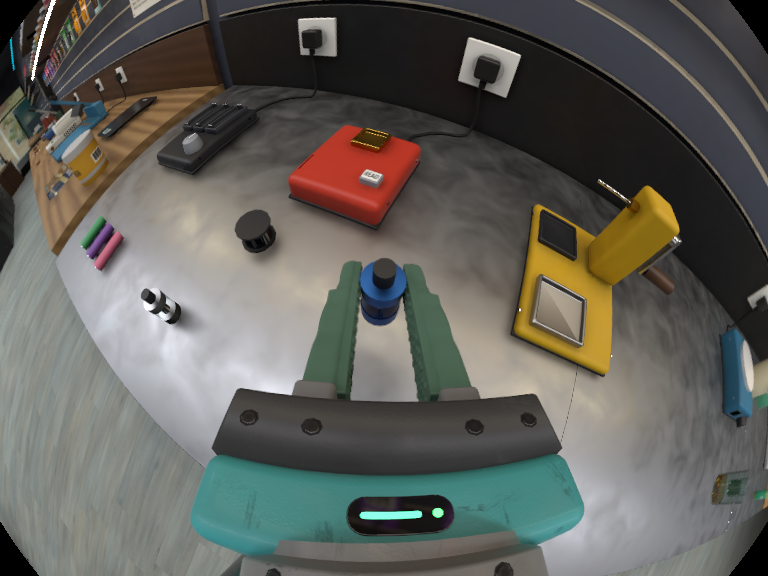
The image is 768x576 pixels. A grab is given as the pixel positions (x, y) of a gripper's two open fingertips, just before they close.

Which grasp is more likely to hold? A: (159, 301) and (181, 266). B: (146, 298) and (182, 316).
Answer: B

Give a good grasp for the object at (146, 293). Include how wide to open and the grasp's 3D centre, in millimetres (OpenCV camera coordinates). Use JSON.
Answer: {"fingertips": [[153, 326], [173, 288]], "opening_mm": 46, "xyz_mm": [-229, 20, 214]}

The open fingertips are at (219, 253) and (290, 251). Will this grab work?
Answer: No

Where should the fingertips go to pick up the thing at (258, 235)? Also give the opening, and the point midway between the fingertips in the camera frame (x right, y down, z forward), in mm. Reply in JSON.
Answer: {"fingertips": [[234, 248], [281, 222]], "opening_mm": 63, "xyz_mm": [-141, -59, 277]}

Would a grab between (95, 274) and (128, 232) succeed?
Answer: Yes

